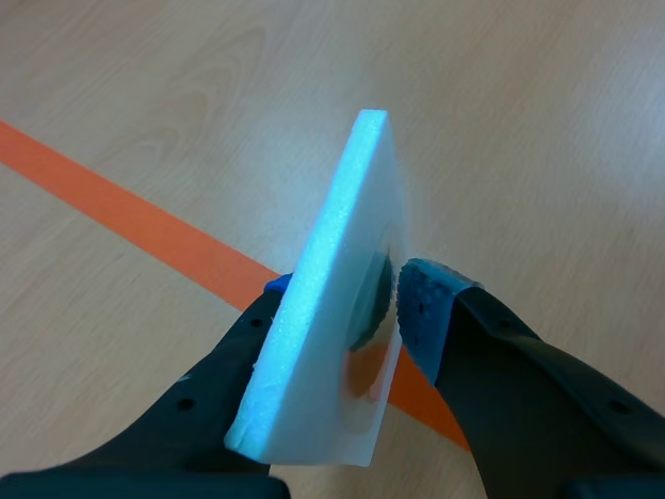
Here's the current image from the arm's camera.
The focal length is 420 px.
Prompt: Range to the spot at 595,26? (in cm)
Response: Roughly 19.7 cm

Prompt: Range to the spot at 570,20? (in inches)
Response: Roughly 7.9 in

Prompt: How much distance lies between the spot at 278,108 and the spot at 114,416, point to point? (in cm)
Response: Roughly 15.3 cm

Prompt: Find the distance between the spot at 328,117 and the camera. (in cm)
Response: Roughly 19.9 cm

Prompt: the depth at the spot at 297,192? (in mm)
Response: Roughly 184 mm

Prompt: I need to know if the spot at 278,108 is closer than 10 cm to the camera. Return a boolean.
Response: False

